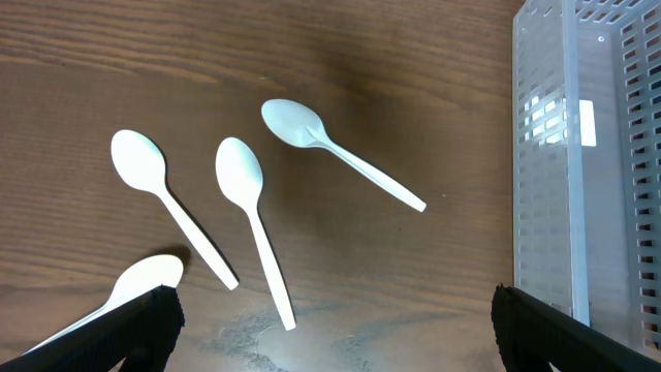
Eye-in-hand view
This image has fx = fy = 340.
Prompt: Using pixel coordinates with the origin at the top-left corner, does the white spoon at (240, 176) have a larger x value than the white plastic utensil at (138, 159)?
Response: Yes

Prompt: To line up the gripper with the white plastic utensil at (138, 159), which way, right or left, should the gripper be moved in the camera's view?
Response: Left

Prompt: Scanning the image from right to left, would you reach the white spoon at (240, 176) after or before the gripper?
Response: After

